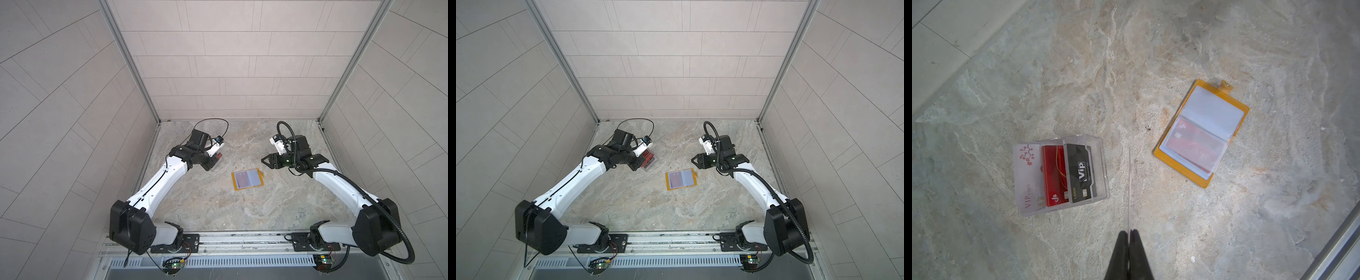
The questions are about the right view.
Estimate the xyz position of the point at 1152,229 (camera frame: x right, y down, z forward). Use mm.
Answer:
(42, 129, 268)

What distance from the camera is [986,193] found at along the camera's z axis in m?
0.301

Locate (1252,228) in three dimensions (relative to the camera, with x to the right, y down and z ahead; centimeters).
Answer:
(20.4, 12.1, 25.6)

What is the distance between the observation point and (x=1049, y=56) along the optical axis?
1.092ft

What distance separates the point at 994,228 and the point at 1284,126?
55.2 cm

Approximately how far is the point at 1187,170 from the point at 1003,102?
1.270 ft

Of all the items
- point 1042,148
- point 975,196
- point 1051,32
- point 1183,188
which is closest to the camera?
point 1042,148

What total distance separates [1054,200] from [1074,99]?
18.4 cm

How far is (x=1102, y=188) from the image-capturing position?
11.00 inches

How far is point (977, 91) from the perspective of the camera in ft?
1.099

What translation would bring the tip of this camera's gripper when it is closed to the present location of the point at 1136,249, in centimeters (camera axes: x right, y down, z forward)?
(0.5, -0.5, -1.8)

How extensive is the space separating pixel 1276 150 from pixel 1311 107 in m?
0.098

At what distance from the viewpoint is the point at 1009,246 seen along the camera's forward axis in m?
0.283

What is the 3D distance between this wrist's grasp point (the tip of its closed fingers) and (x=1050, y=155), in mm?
192

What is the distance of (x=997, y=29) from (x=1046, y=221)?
411 millimetres

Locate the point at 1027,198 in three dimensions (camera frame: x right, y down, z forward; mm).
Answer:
(-144, 67, 226)

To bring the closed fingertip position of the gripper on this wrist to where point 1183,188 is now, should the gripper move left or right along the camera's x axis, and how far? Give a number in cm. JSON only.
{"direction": "right", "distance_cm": 9.9}

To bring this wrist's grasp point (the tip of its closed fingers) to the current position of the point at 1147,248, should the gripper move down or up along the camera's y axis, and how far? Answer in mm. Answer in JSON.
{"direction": "down", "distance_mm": 107}

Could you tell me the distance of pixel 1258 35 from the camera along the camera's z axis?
303 mm

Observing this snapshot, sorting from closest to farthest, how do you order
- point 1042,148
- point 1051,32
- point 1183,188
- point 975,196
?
point 1042,148 < point 1183,188 < point 975,196 < point 1051,32

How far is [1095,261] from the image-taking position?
0.878ft

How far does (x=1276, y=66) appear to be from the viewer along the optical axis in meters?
0.292

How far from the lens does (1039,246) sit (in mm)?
279

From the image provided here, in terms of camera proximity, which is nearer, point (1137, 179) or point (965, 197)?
point (1137, 179)

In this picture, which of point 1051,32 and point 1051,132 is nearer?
point 1051,132

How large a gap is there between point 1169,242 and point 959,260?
1.264 ft

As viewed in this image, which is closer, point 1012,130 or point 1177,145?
point 1177,145
